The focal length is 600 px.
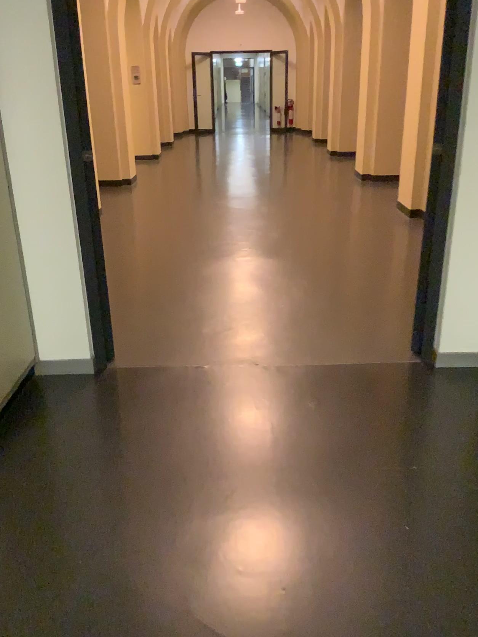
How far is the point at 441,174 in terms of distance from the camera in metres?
2.90

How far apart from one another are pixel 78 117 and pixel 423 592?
234 centimetres

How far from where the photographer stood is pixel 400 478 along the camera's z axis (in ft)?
7.47

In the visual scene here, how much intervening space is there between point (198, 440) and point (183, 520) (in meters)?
0.50

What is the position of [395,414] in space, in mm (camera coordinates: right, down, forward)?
(702, 433, 2707)

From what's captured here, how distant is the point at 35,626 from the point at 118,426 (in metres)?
1.05

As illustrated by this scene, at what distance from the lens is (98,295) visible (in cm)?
308

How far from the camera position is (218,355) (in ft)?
11.0

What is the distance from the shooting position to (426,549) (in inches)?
75.8

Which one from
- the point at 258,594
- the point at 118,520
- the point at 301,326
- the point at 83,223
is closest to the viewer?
the point at 258,594

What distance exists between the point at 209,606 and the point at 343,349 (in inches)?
75.0

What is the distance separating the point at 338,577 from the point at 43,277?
1.97 meters

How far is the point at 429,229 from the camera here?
3.08 meters

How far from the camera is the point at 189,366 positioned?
3.23m

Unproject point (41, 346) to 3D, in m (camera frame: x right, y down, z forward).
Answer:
(-1.02, 0.14, 3.11)

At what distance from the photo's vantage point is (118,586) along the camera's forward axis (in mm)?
1814

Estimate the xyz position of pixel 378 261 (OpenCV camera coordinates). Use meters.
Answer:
(1.14, -0.47, 4.93)

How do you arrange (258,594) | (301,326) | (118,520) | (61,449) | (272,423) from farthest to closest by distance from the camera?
(301,326), (272,423), (61,449), (118,520), (258,594)

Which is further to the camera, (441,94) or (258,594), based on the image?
(441,94)

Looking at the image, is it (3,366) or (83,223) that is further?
(83,223)

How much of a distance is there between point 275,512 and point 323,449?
0.44m

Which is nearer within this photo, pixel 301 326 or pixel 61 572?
pixel 61 572

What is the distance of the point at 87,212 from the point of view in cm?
290
